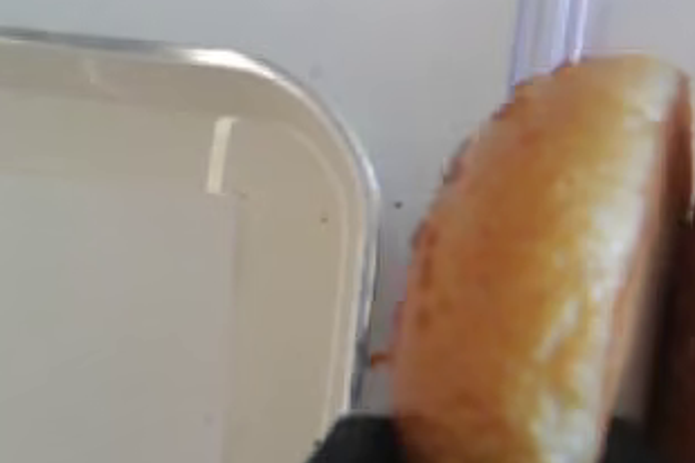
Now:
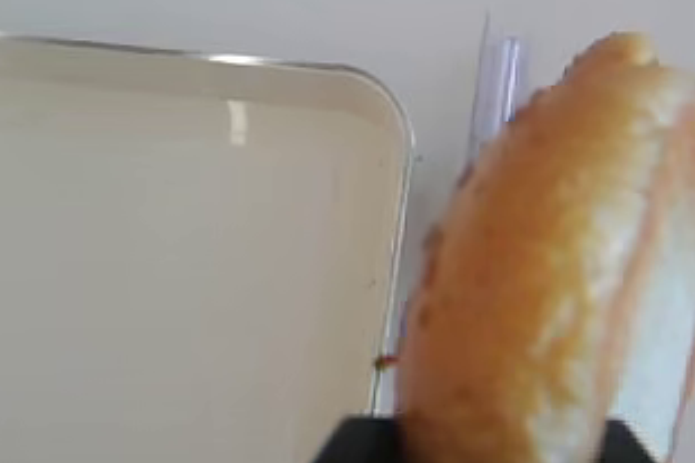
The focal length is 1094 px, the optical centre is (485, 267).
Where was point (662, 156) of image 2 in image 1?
moved
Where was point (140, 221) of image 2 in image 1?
out of view
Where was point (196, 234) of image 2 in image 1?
out of view
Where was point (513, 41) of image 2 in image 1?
out of view
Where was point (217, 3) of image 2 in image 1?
out of view
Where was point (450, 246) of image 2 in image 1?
moved
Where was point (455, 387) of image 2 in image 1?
moved
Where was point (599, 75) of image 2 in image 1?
moved
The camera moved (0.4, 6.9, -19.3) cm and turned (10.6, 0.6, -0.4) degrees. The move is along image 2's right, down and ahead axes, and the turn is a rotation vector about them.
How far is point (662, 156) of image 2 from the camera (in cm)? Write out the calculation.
Match in image 1: it moved, so can't triangulate
Depth ≈ 11.6 cm
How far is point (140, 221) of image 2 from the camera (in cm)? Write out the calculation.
Match in image 1: out of view, so can't triangulate
Depth ≈ 40.9 cm
